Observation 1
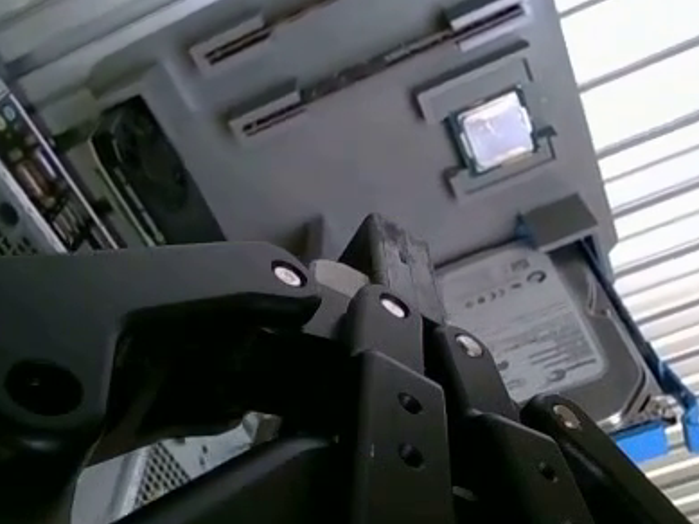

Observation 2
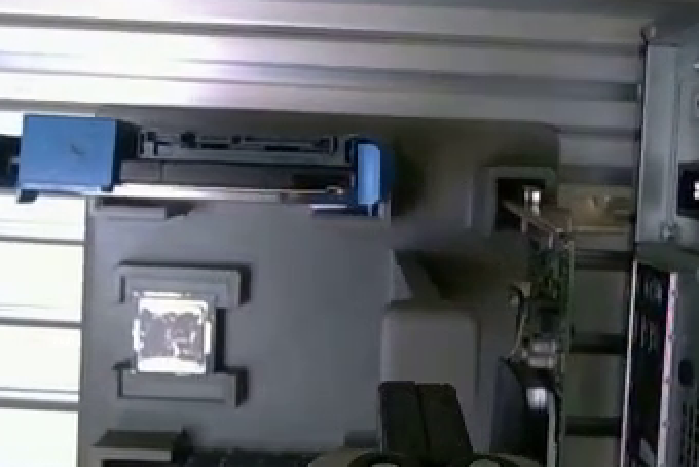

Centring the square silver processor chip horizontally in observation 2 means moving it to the right.
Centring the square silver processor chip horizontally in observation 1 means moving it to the left.
